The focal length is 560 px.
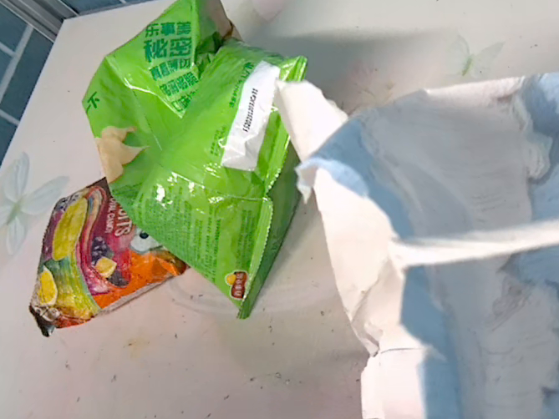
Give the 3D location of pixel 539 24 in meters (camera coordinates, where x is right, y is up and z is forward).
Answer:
(0.178, 0.123, 0.379)

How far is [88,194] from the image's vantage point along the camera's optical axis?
531 millimetres

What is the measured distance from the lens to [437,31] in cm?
43.7

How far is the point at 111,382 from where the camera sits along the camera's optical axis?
493 millimetres

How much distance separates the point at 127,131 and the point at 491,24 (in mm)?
263

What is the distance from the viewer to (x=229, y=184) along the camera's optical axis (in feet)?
1.261

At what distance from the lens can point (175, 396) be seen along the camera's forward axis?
444mm

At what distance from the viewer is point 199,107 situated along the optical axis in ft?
1.330

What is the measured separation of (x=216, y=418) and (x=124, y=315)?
14.1cm

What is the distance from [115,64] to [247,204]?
149mm

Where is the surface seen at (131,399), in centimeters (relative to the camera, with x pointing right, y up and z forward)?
(-10.5, -13.6, 47.2)

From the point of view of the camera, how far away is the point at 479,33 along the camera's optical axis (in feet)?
1.348

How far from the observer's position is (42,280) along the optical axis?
0.511 meters

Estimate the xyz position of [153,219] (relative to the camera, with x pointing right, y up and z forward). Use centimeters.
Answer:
(-7.3, -0.9, 41.3)

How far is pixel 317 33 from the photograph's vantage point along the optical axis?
514 mm

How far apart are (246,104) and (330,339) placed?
5.69 inches
